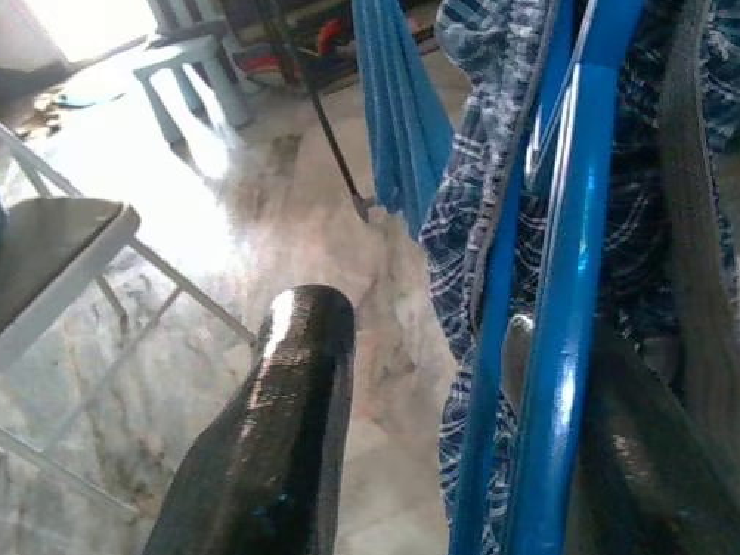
Q1. What's the z-distance of pixel (121, 391) from the camera?
A1. 1248 mm

Q2. Report the depth value at pixel (519, 434).
A2. 70 mm

Q3. Tell me the distance from the camera to pixel (58, 458).
A3. 1164 mm

Q4. Check: pixel (494, 322) nearer than 200 mm to camera?
A4. Yes

Q5. I'm trying to figure out if the blue bar at (566, 310) or pixel (421, 335) is closer to the camera. Which?
A5. The blue bar at (566, 310)

Q6. What's the depth to pixel (392, 251)?
A6. 1363 mm

Q7. Distance of pixel (590, 50) from the lens?
A7. 95 mm

